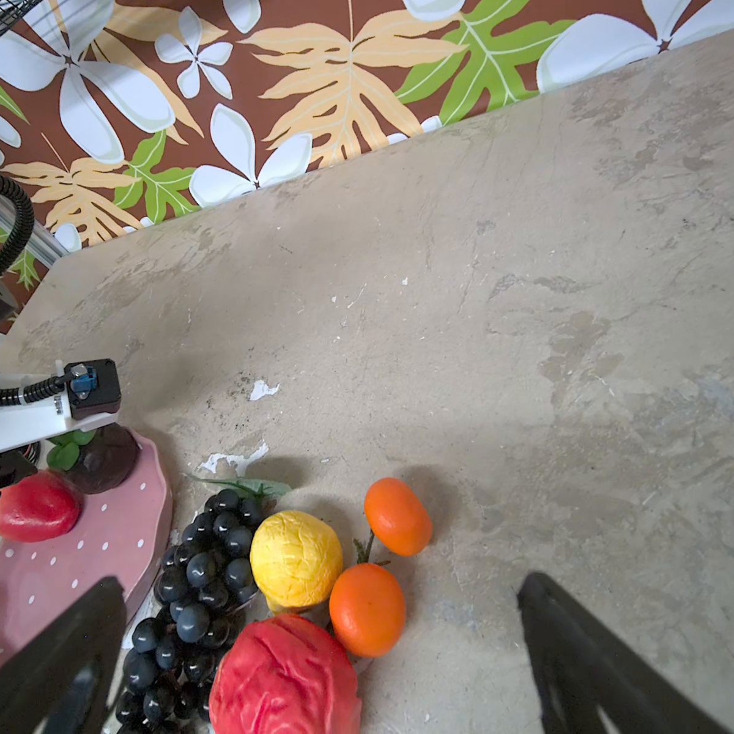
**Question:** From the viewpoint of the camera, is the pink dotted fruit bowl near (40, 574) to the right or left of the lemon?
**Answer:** left

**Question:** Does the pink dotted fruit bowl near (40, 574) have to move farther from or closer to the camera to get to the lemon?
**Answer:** closer

